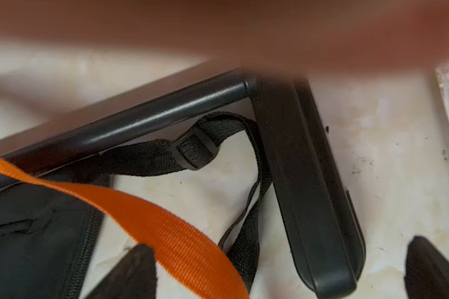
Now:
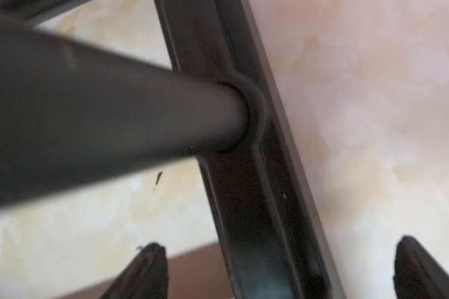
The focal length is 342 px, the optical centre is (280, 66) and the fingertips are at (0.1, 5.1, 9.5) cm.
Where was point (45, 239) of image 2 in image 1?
[116, 60]
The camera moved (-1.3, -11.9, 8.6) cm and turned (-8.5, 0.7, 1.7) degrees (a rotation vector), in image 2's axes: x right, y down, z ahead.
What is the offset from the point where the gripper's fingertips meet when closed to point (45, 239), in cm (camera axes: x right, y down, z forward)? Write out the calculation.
Same point in image 1: (116, 60)
Lens distortion: small
Without the rotation = (116, 60) rotated by (8.5, -0.7, -1.7) degrees = (108, 14)
Disparity in y = 14 - 239 = -225 px
Pixels from centre = 14 - 66 = -52 px
Depth = (focal length · move down - pixels from centre · move ahead) / disparity = (342 · (-11.9) - (-52) · 8.6) / (-225) = (-4069.8 - (-447.2)) / (-225) = -3622.6 / (-225) = 16.1 cm
Right of the camera ≈ -11.1 cm
Down from the camera ≈ 7.6 cm
Offset = (right, down, depth) - fingertips = (-11.1, 7.6, 16.1) - (0.1, 5.1, 9.5) = (-11.2, 2.5, 6.6) cm
Would closing now pinch that exact spot? no
